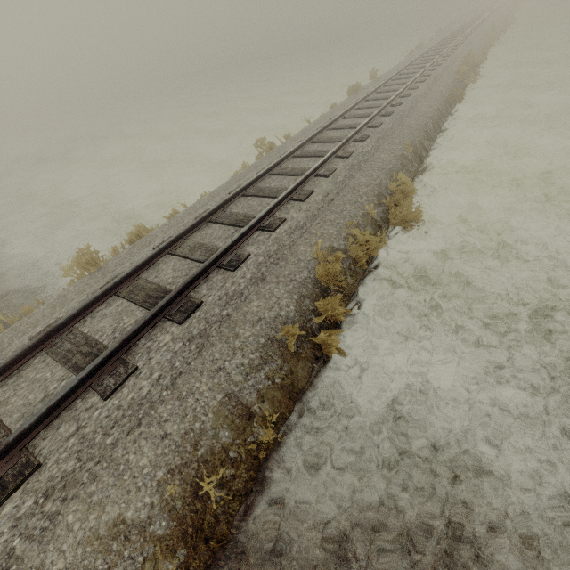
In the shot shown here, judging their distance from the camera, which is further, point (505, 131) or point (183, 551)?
point (505, 131)

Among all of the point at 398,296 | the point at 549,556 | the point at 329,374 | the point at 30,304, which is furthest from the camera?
the point at 30,304

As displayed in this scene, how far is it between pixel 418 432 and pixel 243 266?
3.83m

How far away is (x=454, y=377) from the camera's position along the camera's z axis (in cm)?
409

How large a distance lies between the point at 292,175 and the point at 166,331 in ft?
19.4

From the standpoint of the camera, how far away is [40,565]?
2744mm

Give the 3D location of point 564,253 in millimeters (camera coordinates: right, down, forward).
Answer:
(5522, -625, 5637)

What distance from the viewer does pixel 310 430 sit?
151 inches

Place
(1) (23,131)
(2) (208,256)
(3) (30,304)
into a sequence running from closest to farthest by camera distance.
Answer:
(2) (208,256)
(3) (30,304)
(1) (23,131)

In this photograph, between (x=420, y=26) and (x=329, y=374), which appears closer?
(x=329, y=374)

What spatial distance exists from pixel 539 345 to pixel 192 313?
5381 mm

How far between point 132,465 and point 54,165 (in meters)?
25.5

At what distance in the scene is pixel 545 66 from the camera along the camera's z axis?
674 inches

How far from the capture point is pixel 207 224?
280 inches

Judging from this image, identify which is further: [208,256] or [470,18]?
[470,18]

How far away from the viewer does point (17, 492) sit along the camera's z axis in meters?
3.15

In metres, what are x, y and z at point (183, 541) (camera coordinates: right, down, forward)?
(-1.04, 2.63, 2.91)

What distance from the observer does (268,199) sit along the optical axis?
296 inches

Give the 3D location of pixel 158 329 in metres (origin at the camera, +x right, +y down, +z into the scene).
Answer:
(-2.06, 0.72, 4.65)

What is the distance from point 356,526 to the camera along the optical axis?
3.03 m

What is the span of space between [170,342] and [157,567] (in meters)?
2.52
